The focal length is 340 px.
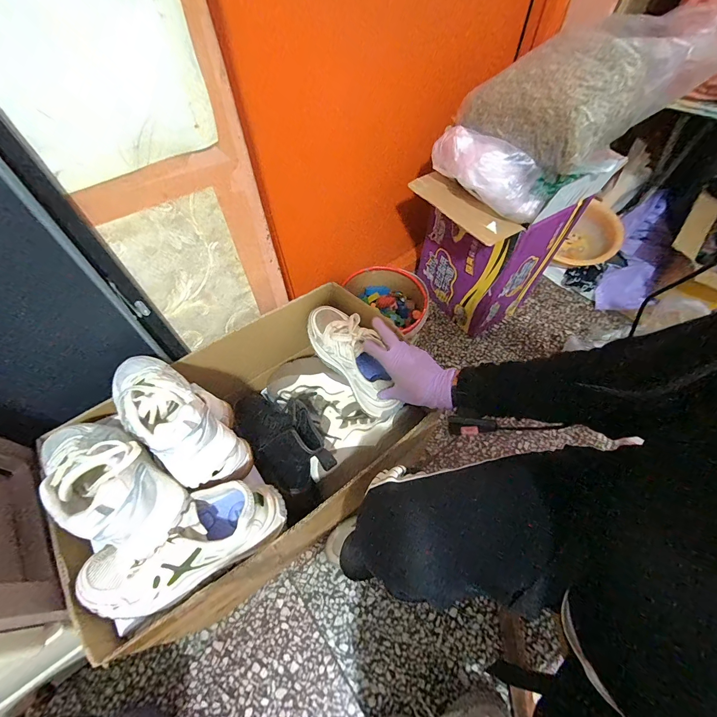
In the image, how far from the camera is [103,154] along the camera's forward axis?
15.24 inches

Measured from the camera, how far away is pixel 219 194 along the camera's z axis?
1.624 ft

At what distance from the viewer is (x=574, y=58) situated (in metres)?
0.54

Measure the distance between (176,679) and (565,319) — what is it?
127.8cm

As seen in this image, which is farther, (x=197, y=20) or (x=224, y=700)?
(x=224, y=700)

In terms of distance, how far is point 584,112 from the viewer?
519 millimetres

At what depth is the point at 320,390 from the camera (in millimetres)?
711

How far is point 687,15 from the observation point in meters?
0.60

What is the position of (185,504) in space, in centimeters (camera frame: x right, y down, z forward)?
(-21.5, 18.2, 42.2)

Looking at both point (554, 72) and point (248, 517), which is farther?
point (554, 72)

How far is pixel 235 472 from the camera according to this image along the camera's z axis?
0.52 m

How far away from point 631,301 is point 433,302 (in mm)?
592

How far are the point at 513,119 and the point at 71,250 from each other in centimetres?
71.1

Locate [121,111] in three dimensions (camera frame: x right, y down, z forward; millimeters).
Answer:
(-260, -271, 372)

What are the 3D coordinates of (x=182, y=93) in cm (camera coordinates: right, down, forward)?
(-20.2, -30.4, 38.9)

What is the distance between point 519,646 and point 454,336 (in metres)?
0.72

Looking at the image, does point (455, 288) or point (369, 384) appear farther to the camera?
point (455, 288)

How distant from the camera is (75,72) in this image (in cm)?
33.7

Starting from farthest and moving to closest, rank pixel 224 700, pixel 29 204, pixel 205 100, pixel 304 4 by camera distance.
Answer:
1. pixel 304 4
2. pixel 224 700
3. pixel 205 100
4. pixel 29 204

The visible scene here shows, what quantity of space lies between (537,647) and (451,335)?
726 millimetres

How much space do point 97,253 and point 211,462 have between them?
12.19 inches

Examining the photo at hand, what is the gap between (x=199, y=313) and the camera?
604 millimetres

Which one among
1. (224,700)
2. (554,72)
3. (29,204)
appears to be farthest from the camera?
(224,700)
